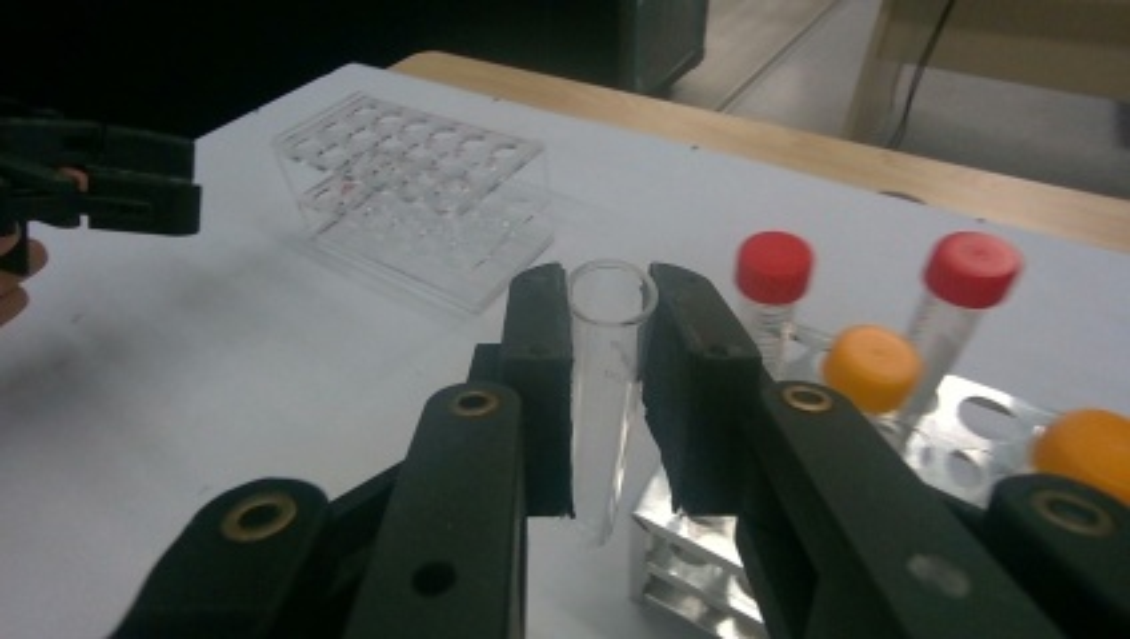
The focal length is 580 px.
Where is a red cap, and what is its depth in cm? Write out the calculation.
Location: (774, 254)
Edge pixels: (739, 267), (811, 267)
Span in the image = 811 - 739 = 72 px
Actual span ~ 1.9 cm
Distance = focal length * actual span / span in the image = 580 * 1.9 / 72 = 15.3 cm
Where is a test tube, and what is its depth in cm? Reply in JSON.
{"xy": [614, 296], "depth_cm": 10.3}
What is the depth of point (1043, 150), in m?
1.662
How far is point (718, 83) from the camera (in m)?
2.112
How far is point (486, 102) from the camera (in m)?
0.542
